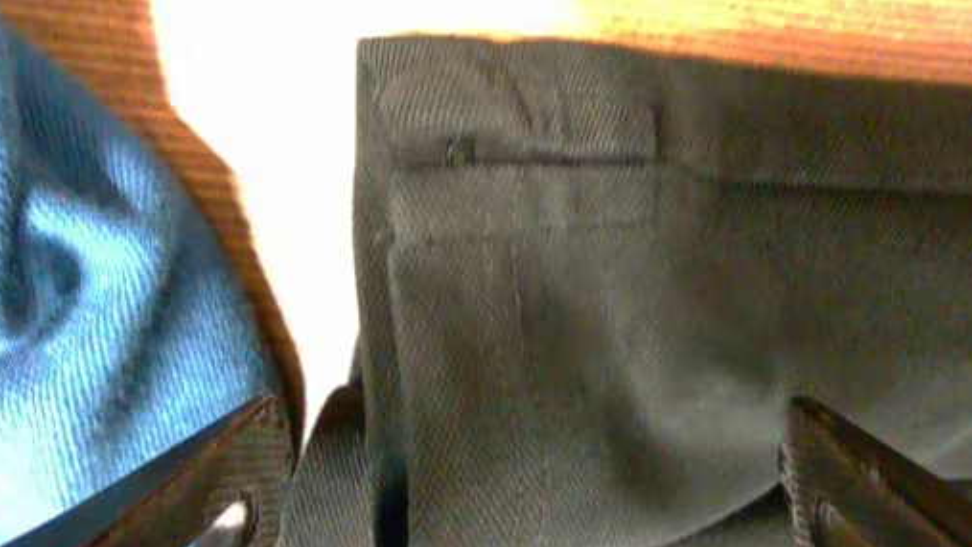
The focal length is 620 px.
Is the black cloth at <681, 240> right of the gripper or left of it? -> Right.
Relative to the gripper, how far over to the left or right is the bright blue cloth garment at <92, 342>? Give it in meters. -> 0.064m to the left.
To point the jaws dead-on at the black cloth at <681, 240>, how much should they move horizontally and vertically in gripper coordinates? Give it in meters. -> 0.023m to the right; 0.024m up.
